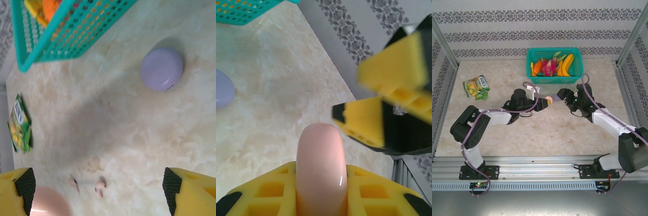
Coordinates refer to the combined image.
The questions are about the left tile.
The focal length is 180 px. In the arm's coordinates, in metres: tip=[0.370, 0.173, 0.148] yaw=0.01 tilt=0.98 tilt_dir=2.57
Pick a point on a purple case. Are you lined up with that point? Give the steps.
Purple case: at (162, 69)
Going straight down, the gripper lands at: (202, 146)
Error right in the image ~ -0.030 m
Error up in the image ~ 0.081 m
Image right, in the arm's axes = (cos(yaw), sin(yaw)) = (cos(0.01), sin(0.01)) = (1.000, 0.010)
Image up, in the arm's axes = (-sin(yaw), cos(yaw)) = (-0.010, 1.000)
Move = error right * image right + error up * image up = -0.030 * (1.000, 0.010) + 0.081 * (-0.010, 1.000) = (-0.031, 0.081) m
Goal = tip + move = (0.370, 0.173) + (-0.031, 0.081) = (0.339, 0.254) m
Distance to move = sqrt((-0.031)**2 + 0.081**2) = 0.087 m
Lined up (within 0.02 m)? 0.087 >= 0.02, so no
